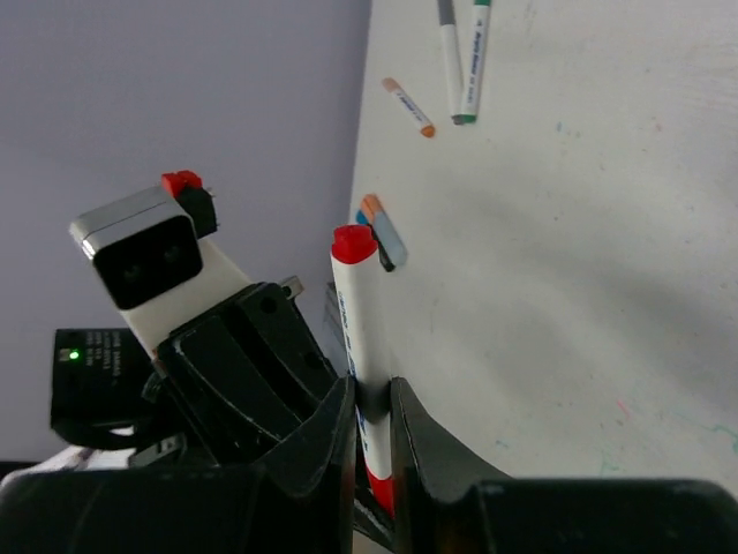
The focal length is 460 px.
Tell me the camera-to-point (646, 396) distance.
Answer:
0.275 meters.
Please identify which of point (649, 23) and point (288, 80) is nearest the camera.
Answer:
Point (649, 23).
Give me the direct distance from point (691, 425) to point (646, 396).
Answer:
0.028 meters.
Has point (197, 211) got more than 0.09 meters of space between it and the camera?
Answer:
Yes.
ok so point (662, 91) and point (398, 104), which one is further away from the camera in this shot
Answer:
Point (398, 104).
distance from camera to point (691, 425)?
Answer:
0.251 meters.
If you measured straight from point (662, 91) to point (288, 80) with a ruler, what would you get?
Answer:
0.483 meters.
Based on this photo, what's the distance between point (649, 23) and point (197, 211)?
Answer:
0.266 meters.
